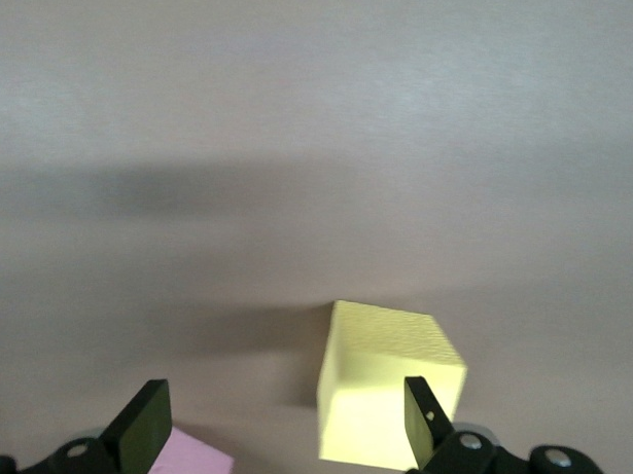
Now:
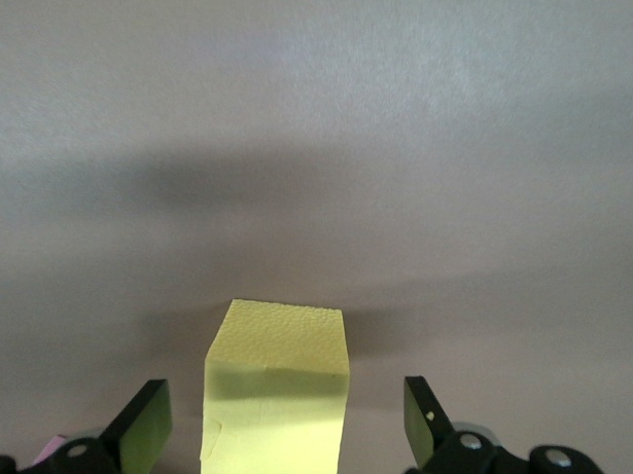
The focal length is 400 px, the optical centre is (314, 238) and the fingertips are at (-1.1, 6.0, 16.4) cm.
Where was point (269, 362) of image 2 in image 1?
[394, 354]
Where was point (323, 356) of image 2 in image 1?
[437, 351]
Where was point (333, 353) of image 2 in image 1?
[444, 349]
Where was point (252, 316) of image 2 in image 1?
[361, 315]
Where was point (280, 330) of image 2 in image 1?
[390, 328]
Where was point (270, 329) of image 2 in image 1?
[382, 327]
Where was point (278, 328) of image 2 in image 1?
[388, 326]
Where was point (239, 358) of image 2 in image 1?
[367, 350]
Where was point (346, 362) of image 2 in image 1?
[459, 358]
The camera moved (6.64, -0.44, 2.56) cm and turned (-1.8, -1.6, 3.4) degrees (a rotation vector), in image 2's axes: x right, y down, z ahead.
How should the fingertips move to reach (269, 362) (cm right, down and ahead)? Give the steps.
In image 1: (394, 354)
Lens distortion: small
With the camera's turn undone = (394, 354) rotated by (1.8, 1.6, -3.4) degrees = (411, 336)
Shift in x = 411 - 269 = 142 px
Pixels from centre = 411 - 314 = 97 px
Depth = (focal length · move right - pixels from centre · move ahead) / shift = (400 · 6.64 - 97 · 2.56) / 142 = (2656 - 248.32) / 142 = 2407.68 / 142 = 17.0 cm
Right of the camera = (x - centre x) · depth / focal length = (269 - 314) · 17.0 / 400 = -1.9 cm
Down from the camera = (y - centre y) · depth / focal length = (362 - 238) · 17.0 / 400 = 5.3 cm
From the fingertips = (right, down, depth) - fingertips = (-1.9, 5.3, 17.0) - (-1.1, 6.0, 16.4) = (-0.8, -0.7, 0.6) cm
Is that point where the fingertips would close? maybe
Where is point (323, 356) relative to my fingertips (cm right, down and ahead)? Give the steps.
In image 1: (437, 351)
Lens distortion: small
With the camera's turn undone = (437, 351) rotated by (1.8, 1.6, -3.4) degrees = (454, 331)
Shift in x = 454 - 323 = 131 px
Pixels from centre = 454 - 314 = 140 px
Depth = (focal length · move right - pixels from centre · move ahead) / shift = (400 · 6.64 - 140 · 2.56) / 131 = (2656 - 358.4) / 131 = 2297.6 / 131 = 17.5 cm
Right of the camera = (x - centre x) · depth / focal length = (323 - 314) · 17.5 / 400 = 0.4 cm
Down from the camera = (y - centre y) · depth / focal length = (356 - 238) · 17.5 / 400 = 5.2 cm
From the fingertips = (right, down, depth) - fingertips = (0.4, 5.2, 17.5) - (-1.1, 6.0, 16.4) = (1.5, -0.8, 1.1) cm
Is that point where the fingertips would close? maybe
